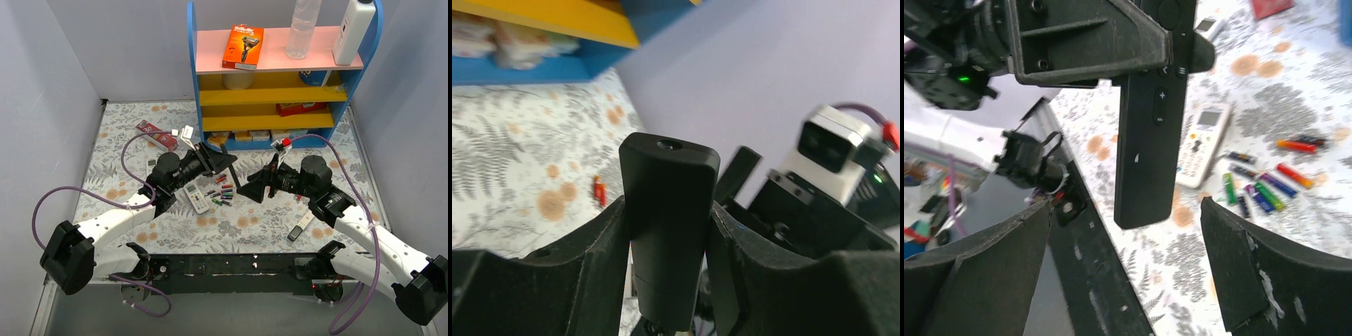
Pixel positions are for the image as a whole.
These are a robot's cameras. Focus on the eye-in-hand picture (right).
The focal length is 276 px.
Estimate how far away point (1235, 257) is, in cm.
10.0
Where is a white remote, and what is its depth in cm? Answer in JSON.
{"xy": [1205, 144], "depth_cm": 38.3}
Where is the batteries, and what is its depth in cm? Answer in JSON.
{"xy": [1271, 196], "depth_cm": 31.9}
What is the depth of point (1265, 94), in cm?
38.5
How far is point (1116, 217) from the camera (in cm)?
16.1
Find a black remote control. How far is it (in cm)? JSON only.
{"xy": [1152, 133], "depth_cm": 14.8}
